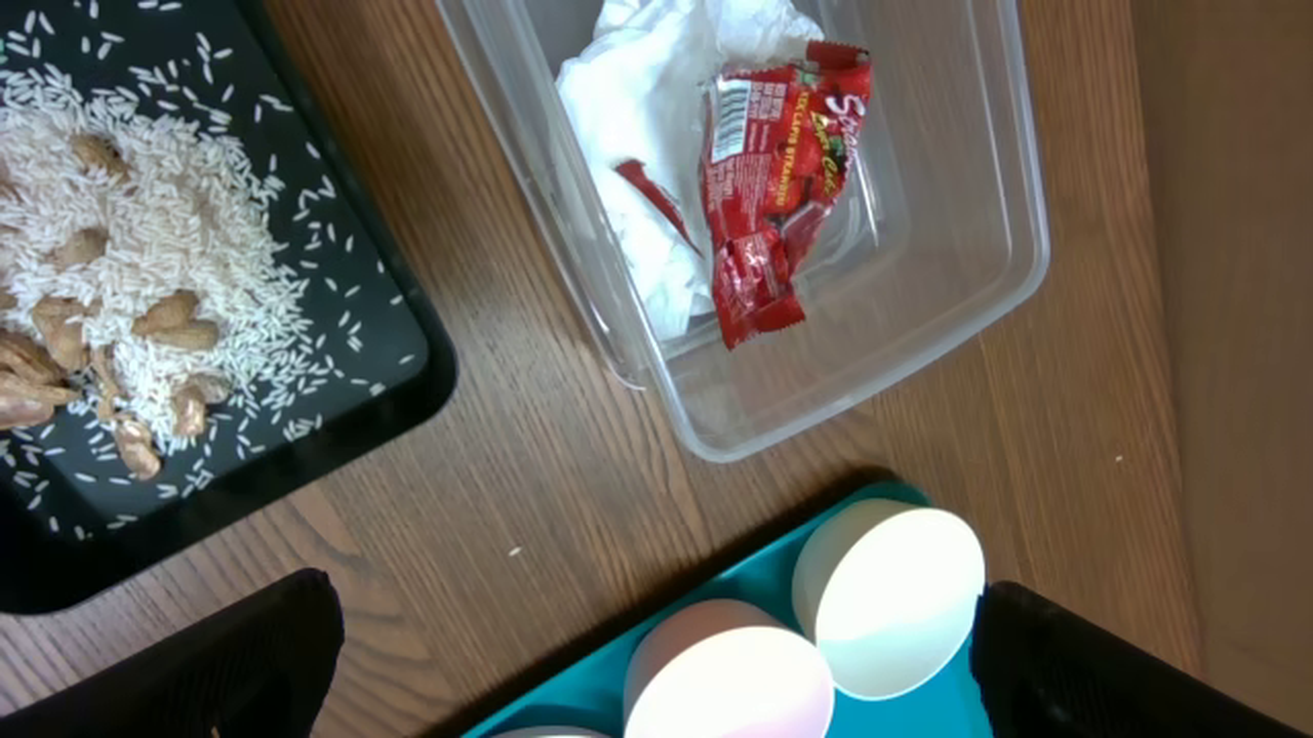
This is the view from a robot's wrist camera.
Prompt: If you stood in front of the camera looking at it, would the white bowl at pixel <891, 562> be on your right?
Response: no

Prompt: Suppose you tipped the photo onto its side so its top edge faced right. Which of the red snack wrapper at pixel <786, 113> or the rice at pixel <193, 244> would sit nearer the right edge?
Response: the red snack wrapper

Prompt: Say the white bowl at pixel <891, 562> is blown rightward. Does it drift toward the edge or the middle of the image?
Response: the edge

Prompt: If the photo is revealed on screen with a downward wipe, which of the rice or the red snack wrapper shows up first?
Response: the red snack wrapper

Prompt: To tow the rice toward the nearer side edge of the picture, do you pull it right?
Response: no

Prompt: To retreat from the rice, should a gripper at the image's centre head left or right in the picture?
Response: right

